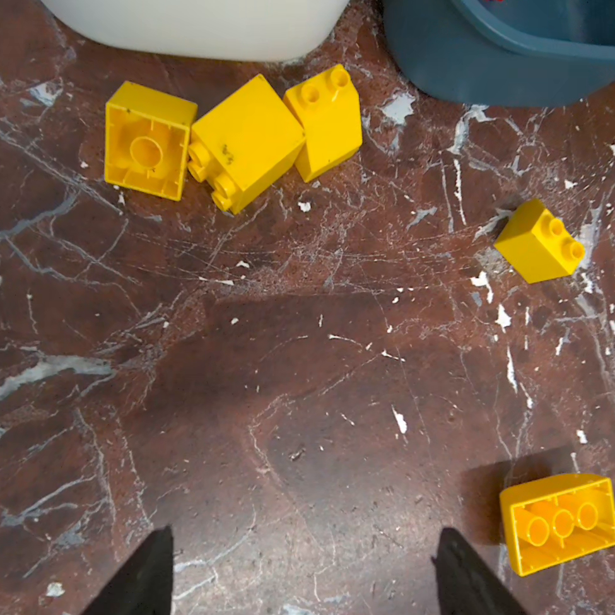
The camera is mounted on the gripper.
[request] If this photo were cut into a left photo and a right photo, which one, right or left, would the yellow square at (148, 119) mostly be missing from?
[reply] right
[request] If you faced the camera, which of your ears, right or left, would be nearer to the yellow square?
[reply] right
